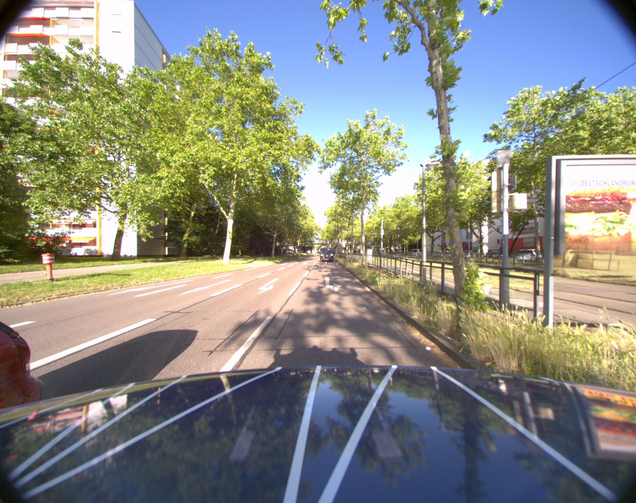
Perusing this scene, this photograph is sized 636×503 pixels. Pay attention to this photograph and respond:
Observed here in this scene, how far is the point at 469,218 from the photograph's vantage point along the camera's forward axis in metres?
4.13

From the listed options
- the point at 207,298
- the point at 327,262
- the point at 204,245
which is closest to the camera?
the point at 207,298

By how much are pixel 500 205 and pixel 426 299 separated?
121 inches

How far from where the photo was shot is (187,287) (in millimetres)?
11737

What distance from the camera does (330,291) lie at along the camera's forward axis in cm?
949

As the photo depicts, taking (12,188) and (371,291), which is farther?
(12,188)

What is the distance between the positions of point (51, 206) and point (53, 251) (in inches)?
182

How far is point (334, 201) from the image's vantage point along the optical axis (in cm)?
2716

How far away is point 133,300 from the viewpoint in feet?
28.0

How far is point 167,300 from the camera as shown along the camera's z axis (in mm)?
8542

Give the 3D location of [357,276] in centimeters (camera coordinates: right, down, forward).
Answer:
(224, 128, 1299)

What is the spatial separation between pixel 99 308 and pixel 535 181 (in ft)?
92.1

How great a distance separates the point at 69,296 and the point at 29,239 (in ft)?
36.2

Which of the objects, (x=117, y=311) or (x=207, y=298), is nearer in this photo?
(x=117, y=311)

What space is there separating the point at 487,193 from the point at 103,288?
38096 millimetres

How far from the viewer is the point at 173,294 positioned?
975 centimetres

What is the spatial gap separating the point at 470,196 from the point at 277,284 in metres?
9.61

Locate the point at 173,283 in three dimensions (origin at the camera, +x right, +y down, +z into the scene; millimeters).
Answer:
(-8638, 1725, 13248)

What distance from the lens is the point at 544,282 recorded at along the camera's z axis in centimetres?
332

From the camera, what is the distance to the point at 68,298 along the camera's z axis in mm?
8653

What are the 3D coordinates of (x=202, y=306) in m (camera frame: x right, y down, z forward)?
(-3.94, 1.76, 7.51)

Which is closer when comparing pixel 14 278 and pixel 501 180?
pixel 501 180

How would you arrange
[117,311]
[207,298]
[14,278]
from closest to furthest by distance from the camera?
[117,311] → [207,298] → [14,278]
